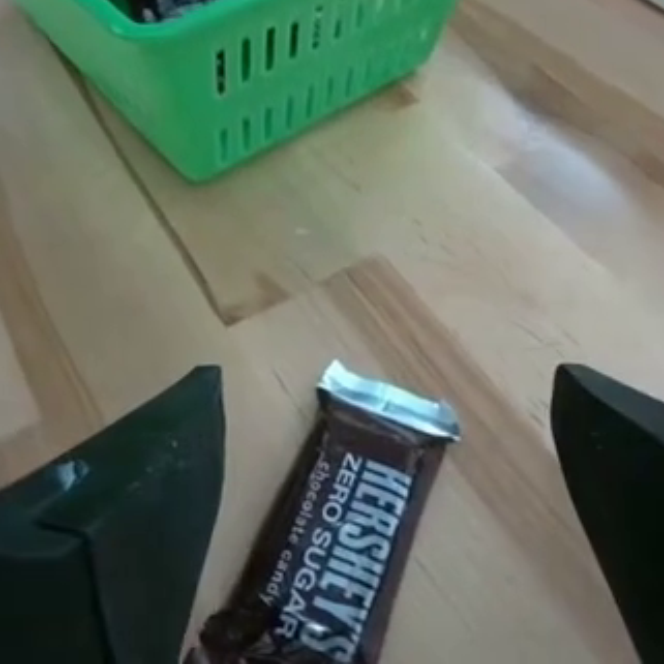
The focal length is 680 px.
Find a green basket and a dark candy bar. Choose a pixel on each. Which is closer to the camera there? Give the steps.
Green basket: pixel (230, 75), depth ≈ 15.4 cm
Dark candy bar: pixel (303, 615), depth ≈ 11.5 cm
Compare the depths: 11.5 < 15.4
Closer: dark candy bar
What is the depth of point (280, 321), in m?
0.158
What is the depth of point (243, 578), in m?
0.122
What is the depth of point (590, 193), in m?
0.185
